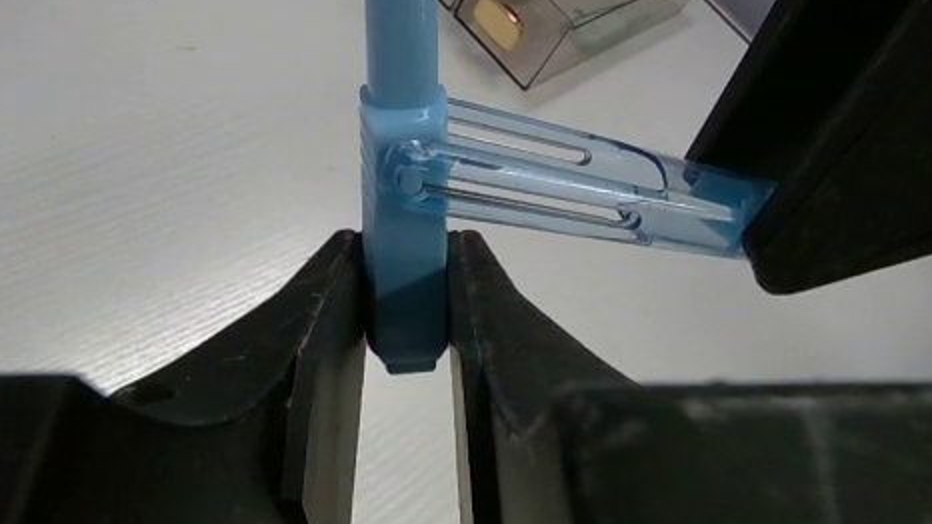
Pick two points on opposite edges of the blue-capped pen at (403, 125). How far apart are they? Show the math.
Actual span ≈ 1.2 cm
Edges: (363, 125), (447, 125)
Span in pixels = 447 − 363 = 84 px
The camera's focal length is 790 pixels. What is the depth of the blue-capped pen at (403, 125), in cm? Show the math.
Distance = focal length × actual span ÷ span in pixels = 790 × 1.2 ÷ 84 = 11.3 cm
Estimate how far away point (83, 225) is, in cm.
35.7
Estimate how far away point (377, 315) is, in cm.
11.2
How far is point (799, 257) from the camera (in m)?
0.127
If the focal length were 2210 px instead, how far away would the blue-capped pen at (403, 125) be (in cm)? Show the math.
Distance = focal length × actual span ÷ span in pixels = 2210 × 1.2 ÷ 84 = 31.6 cm
